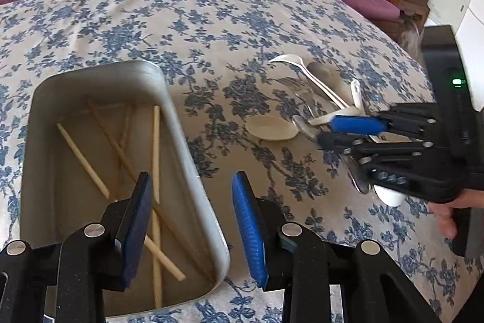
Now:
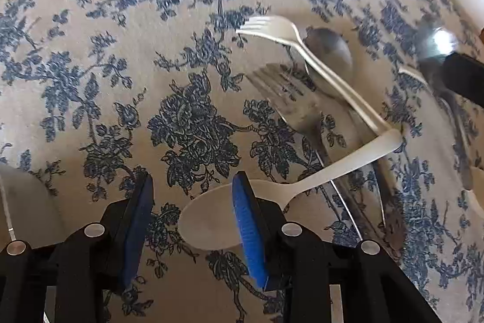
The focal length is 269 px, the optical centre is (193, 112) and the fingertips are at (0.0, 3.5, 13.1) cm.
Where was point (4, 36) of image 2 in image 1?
[124, 37]
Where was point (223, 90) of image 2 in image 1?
[262, 83]
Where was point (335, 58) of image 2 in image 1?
[323, 76]
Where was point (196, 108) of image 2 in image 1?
[248, 88]
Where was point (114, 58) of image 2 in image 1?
[203, 61]
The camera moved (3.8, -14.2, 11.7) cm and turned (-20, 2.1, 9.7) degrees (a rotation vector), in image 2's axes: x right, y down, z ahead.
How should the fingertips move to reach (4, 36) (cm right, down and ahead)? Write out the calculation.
In image 1: (124, 37)
Lens distortion: too large to triangulate
Estimated depth ≈ 20.3 cm
Right of the camera ≈ -18.1 cm
Down from the camera ≈ -7.3 cm
Offset = (right, down, depth) − fingertips = (-18.1, -7.3, 20.3) − (0.0, 3.5, 13.1) = (-18.1, -10.8, 7.2) cm
Would the fingertips close on that exact spot? no
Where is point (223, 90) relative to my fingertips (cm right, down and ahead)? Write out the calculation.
In image 1: (262, 83)
Lens distortion: small
Corrected for the turn = (262, 83) rotated by (20, -2.1, -9.7) degrees = (244, -31)
Shift in y = -31 − 90 = -121 px
Pixels from centre = -31 − 112 = -143 px
Depth = (focal length × move down − pixels from centre × move ahead) ÷ shift = (269 × (-14.2) − (-143) × 11.7) ÷ (-121) = (-3819.8 − (-1673.1)) ÷ (-121) = -2146.7 ÷ (-121) = 17.7 cm
Right of the camera = (x − centre x) × depth ÷ focal length = (223 − 193) × 17.7 ÷ 269 = 2.0 cm
Down from the camera = (y − centre y) × depth ÷ focal length = (90 − 112) × 17.7 ÷ 269 = -1.4 cm
Offset = (right, down, depth) − fingertips = (2.0, -1.4, 17.7) − (0.0, 3.5, 13.1) = (2.0, -4.9, 4.6) cm
Would the fingertips close on that exact spot? no
